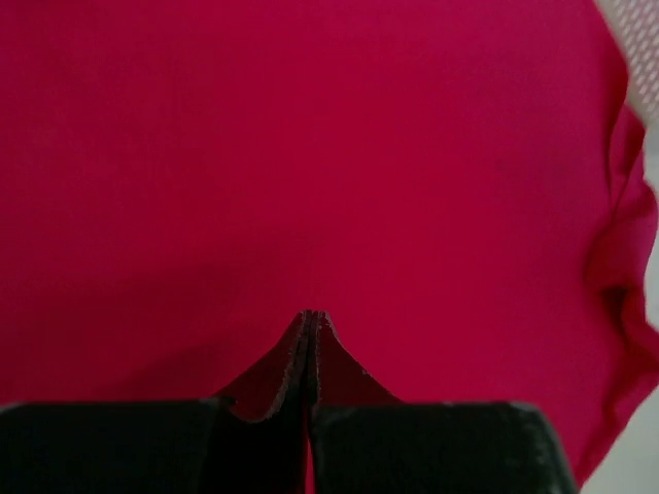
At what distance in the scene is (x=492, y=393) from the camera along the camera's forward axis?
0.940 ft

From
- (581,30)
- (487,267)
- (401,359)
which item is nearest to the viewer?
(401,359)

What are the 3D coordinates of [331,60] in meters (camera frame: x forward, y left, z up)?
(0.244, 0.003, 0.116)

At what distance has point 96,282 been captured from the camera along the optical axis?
0.167 m

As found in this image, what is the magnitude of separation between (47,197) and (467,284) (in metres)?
0.249

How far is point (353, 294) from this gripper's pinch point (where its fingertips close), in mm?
87

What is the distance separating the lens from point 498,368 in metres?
0.293

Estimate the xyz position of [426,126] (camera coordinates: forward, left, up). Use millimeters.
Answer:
(281, -64, 87)

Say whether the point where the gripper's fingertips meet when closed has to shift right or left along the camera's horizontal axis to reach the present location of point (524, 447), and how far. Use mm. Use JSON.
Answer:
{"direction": "right", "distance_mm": 23}

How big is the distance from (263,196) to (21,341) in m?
0.119

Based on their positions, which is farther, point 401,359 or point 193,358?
point 401,359

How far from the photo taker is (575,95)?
40.3 centimetres

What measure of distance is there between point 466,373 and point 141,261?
21.7 centimetres

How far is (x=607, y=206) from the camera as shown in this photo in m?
0.409

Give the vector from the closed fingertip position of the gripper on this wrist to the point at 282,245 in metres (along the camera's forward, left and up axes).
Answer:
(0.065, 0.020, 0.027)

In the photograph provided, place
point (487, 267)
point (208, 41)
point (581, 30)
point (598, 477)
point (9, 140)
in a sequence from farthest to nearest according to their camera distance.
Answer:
point (581, 30) → point (598, 477) → point (487, 267) → point (208, 41) → point (9, 140)

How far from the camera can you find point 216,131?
0.661 feet

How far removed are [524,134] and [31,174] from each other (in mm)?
347

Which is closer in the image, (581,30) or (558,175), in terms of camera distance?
(558,175)

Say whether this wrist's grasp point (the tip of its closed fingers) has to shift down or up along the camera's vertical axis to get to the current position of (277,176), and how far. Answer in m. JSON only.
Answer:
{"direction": "up", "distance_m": 0.064}

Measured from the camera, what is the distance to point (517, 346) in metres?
0.307

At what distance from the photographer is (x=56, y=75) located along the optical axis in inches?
6.58

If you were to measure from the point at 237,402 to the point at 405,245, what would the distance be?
0.652 feet

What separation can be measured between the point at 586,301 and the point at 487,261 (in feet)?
0.462

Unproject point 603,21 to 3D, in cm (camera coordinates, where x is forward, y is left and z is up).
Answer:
(44.4, -29.9, 25.6)

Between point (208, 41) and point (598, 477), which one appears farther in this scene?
point (598, 477)

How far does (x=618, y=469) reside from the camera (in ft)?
1.190
